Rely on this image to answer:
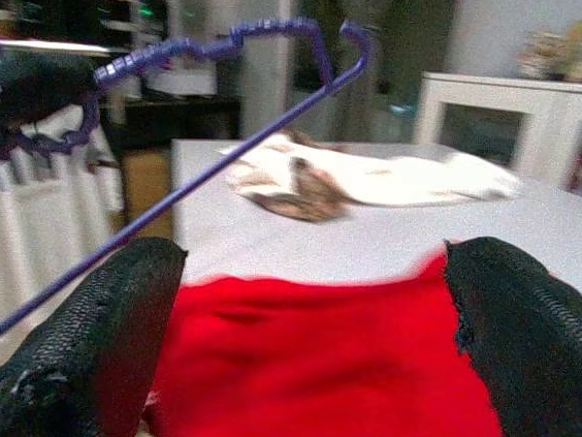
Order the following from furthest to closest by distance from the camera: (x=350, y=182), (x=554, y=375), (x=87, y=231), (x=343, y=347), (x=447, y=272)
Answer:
(x=87, y=231), (x=350, y=182), (x=343, y=347), (x=447, y=272), (x=554, y=375)

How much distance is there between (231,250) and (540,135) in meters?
1.051

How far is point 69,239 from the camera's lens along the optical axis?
100.1cm

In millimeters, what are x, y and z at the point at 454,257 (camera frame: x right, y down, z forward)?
(38, 9, 98)

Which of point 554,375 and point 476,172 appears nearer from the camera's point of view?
point 554,375

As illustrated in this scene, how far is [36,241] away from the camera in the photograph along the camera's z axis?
93.6cm

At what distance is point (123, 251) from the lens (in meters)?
0.084

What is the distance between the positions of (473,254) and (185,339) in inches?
9.80

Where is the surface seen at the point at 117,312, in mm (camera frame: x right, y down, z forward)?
(-29, 15, 68)

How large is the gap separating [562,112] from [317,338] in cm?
109.4

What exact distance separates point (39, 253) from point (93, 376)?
1045 mm

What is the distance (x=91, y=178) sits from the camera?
1.030 m

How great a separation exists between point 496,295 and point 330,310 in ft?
0.818

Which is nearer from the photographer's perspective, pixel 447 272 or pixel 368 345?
pixel 447 272

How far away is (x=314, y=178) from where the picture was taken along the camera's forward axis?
0.582m

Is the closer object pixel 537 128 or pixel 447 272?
pixel 447 272

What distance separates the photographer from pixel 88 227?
103.9cm

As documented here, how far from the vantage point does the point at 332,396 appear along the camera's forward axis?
25.0 cm

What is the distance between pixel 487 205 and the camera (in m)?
0.657

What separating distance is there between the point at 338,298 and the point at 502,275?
10.41 inches

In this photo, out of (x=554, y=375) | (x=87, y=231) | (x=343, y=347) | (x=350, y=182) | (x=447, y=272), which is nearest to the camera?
(x=554, y=375)

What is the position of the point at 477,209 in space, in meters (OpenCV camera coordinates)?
(0.281, -0.014, 0.630)

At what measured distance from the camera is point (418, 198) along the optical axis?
0.640 meters
